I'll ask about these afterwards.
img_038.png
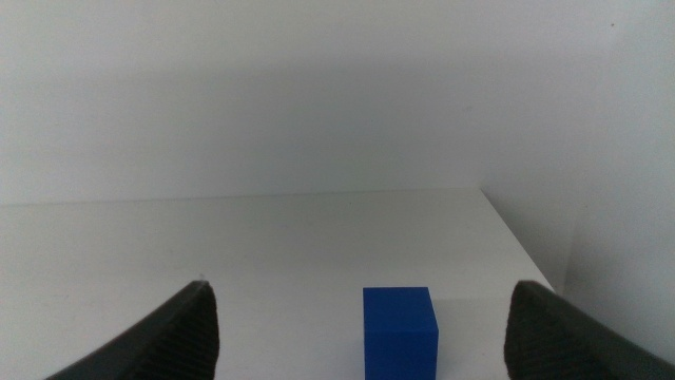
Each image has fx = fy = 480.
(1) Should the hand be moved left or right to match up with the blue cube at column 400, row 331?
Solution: Right.
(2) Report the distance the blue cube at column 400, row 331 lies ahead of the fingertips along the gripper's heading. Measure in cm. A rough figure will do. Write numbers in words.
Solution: Sixteen centimetres.
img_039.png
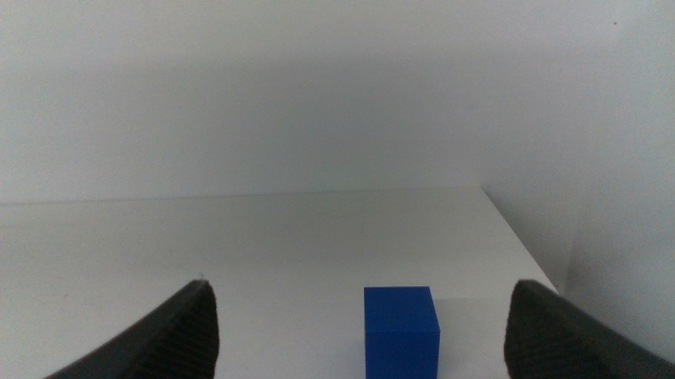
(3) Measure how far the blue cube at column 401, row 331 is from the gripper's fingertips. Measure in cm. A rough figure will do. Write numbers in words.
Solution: Twenty-one centimetres.
